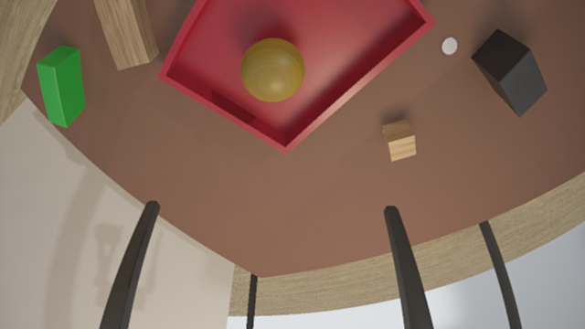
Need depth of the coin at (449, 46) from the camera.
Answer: The camera is 20.6 cm from the coin at (449, 46).
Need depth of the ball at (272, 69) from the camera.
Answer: The camera is 18.3 cm from the ball at (272, 69).
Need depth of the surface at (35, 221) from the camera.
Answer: The camera is 28.3 cm from the surface at (35, 221).
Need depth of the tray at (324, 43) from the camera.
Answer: The camera is 21.7 cm from the tray at (324, 43).
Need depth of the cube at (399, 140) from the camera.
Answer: The camera is 26.3 cm from the cube at (399, 140).
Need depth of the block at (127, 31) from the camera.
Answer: The camera is 18.1 cm from the block at (127, 31).
